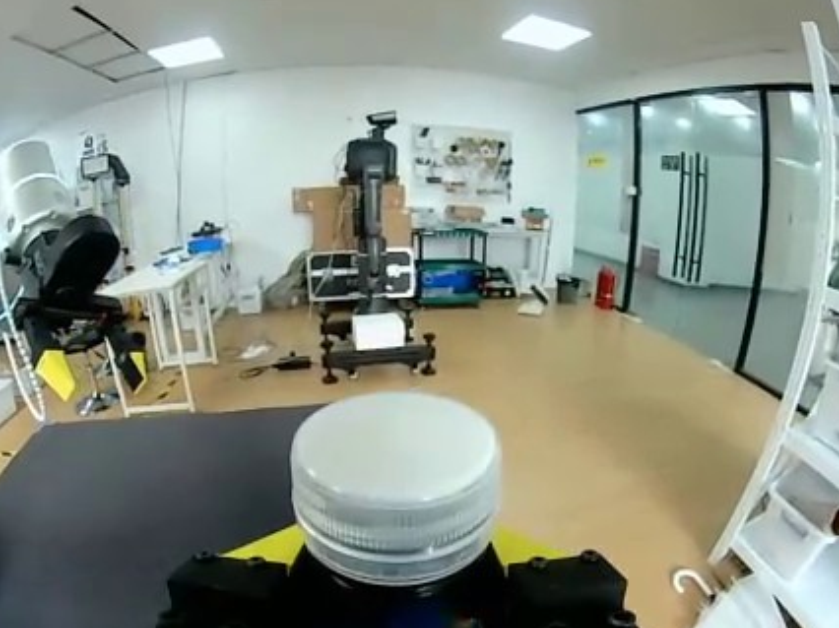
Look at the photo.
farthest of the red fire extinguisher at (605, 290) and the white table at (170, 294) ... red fire extinguisher
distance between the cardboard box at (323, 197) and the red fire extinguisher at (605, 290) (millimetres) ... 2967
